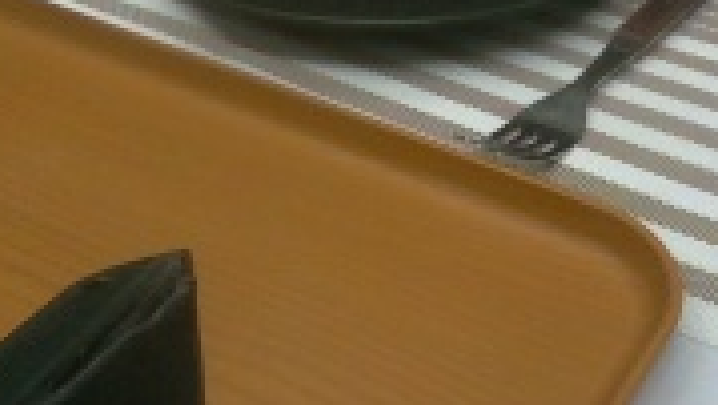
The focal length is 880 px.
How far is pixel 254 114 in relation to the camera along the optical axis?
29.7 centimetres

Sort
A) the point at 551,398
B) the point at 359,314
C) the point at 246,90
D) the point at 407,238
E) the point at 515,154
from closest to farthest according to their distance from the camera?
the point at 551,398 < the point at 359,314 < the point at 407,238 < the point at 515,154 < the point at 246,90

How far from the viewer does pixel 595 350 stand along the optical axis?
0.207 meters

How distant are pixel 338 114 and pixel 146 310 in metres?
0.204

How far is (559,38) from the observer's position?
1.086 ft

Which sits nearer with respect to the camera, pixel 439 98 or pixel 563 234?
pixel 563 234

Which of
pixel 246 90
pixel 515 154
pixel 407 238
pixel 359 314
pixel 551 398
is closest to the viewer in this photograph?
pixel 551 398

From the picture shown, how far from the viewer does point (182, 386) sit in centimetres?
8.6

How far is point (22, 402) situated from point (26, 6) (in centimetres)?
32.4

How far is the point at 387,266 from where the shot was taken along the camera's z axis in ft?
0.779

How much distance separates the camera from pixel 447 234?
24.5cm

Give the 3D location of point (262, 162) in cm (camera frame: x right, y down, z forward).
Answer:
(-2.9, -1.2, 27.9)

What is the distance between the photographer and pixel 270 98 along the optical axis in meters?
0.294

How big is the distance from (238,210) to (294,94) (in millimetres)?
49

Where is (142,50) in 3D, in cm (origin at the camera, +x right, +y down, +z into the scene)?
(-7.5, -5.4, 32.6)

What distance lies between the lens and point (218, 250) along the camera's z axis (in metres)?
0.248

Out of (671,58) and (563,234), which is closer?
(563,234)

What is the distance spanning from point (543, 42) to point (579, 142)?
0.065m

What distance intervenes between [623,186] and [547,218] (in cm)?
3.7

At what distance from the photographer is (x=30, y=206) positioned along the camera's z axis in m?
0.270

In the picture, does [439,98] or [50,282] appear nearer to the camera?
[50,282]

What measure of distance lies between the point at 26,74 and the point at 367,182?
0.465 feet

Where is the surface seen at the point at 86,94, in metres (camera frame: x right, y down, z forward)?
(-0.092, -0.037, 0.317)
